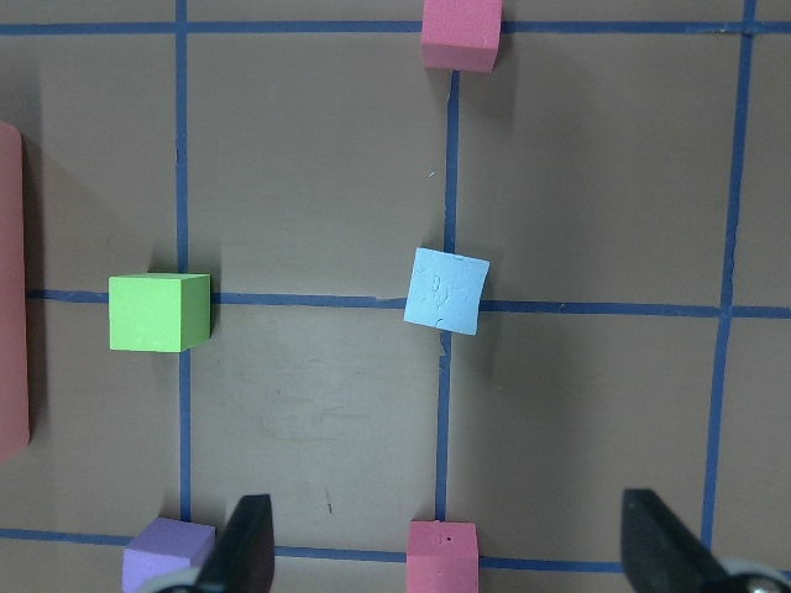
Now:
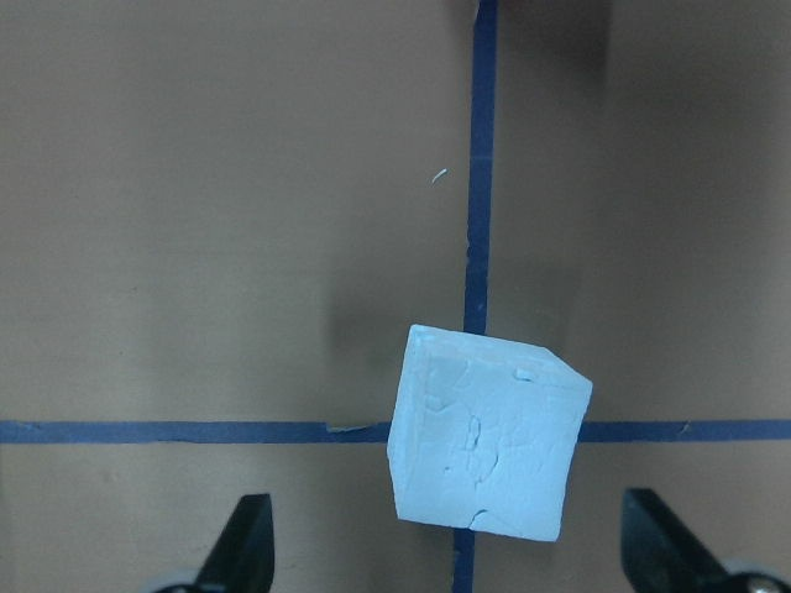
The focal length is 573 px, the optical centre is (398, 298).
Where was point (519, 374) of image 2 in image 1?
[456, 257]
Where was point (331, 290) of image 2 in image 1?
[379, 231]
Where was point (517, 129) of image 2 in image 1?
[469, 152]
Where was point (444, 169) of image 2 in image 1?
[433, 172]
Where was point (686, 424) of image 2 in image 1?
[562, 303]
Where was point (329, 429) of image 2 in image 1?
[377, 299]
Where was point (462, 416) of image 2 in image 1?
[431, 275]
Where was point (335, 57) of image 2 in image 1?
[382, 120]
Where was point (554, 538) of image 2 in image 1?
[473, 333]
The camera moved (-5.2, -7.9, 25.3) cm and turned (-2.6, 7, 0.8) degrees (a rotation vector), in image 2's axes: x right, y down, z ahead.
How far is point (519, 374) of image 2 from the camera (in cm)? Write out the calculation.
Same point in image 1: (456, 257)
Lens distortion: small
Without the rotation = (456, 257) rotated by (2.6, -7, -0.8) degrees = (385, 231)
Disparity in y = 231 − 374 = -143 px
Pixels from centre = 231 − 298 = -67 px
Depth = (focal length × move down − pixels from centre × move ahead) / disparity = (573 × (-7.9) − (-67) × 25.3) / (-143) = (-4526.7 − (-1695.1)) / (-143) = -2831.6 / (-143) = 19.8 cm
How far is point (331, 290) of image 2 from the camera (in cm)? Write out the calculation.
Same point in image 1: (379, 231)
Lens distortion: small
Without the rotation = (379, 231) rotated by (2.6, -7, -0.8) degrees = (307, 204)
Disparity in y = 204 − 290 = -86 px
Pixels from centre = 204 − 298 = -94 px
Depth = (focal length × move down − pixels from centre × move ahead) / disparity = (573 × (-7.9) − (-94) × 25.3) / (-86) = (-4526.7 − (-2378.2)) / (-86) = -2148.5 / (-86) = 25.0 cm
